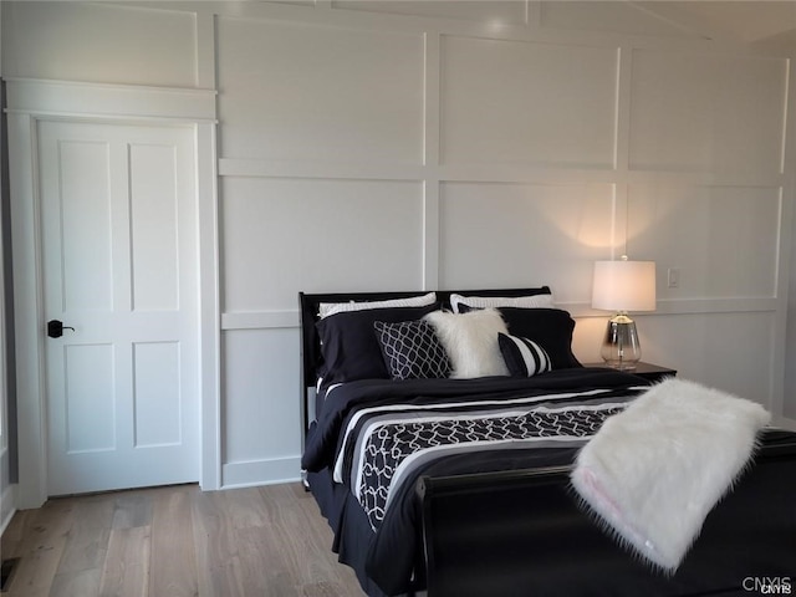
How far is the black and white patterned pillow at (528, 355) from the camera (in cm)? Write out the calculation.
Endpoints: (501, 355), (548, 355)
Physical size ≈ 22.2 cm
Size in pixels = 548 − 501 = 47 px
Focal length ≈ 700 px
Distance = focal length × physical size ÷ size in pixels = 700 × 22.2 ÷ 47 = 330.6 cm
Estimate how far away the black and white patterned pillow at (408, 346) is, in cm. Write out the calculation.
Endpoints: (374, 322), (449, 376)
Physical size ≈ 43.2 cm
Size in pixels = √((449 − 374)² + (376 − 322)²) = 92 px
Distance = focal length × physical size ÷ size in pixels = 700 × 43.2 ÷ 92 = 328.7 cm
